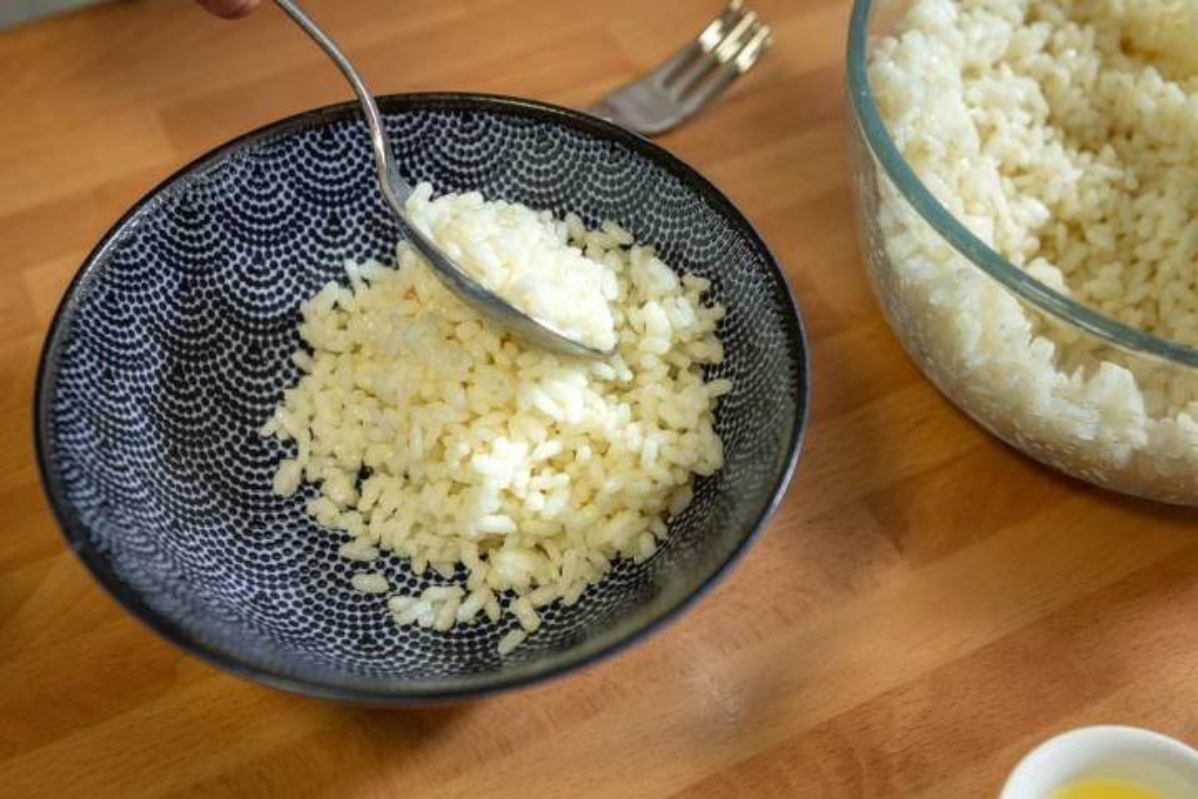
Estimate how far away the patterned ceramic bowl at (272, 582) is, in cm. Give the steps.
Edges: (33, 395), (808, 395)
Real span ≈ 17.4 cm
Span in pixels = 808 - 33 = 775 px
Focal length ≈ 2020 px
Distance from the camera = focal length · real span / span in pixels = 2020 · 17.4 / 775 = 45.4 cm
